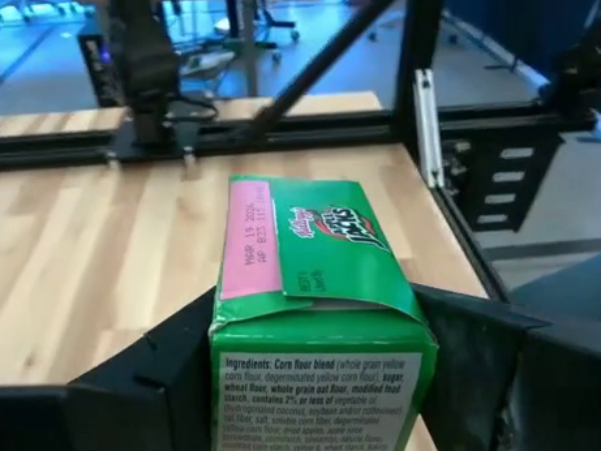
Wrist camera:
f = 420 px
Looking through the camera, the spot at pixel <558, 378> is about 6 centimetres away.
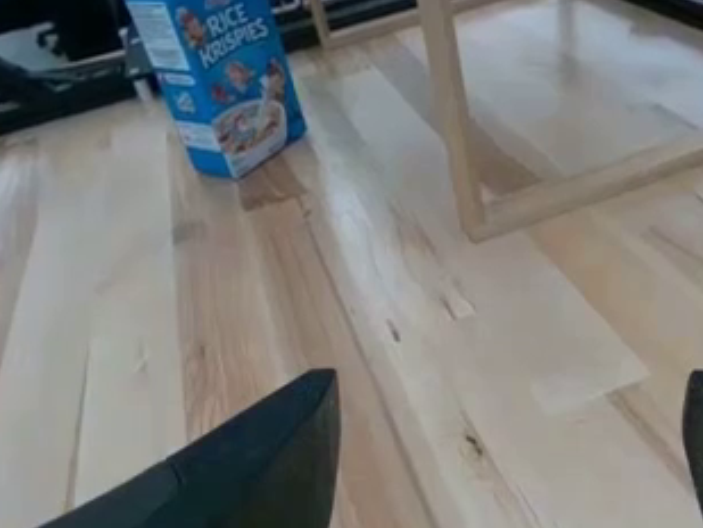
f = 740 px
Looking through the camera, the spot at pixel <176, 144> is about 59 centimetres away.
